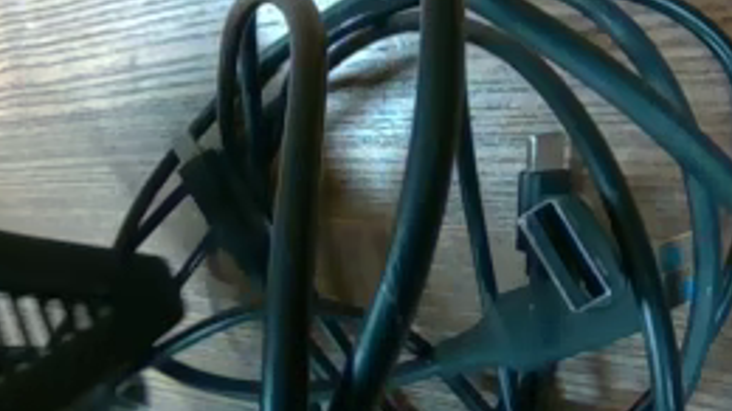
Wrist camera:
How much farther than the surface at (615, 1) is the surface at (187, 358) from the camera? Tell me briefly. Around 3.2 inches deeper.
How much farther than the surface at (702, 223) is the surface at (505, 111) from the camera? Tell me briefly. Around 1.5 inches deeper.
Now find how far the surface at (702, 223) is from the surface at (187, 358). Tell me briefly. About 6.0 inches, straight-line.
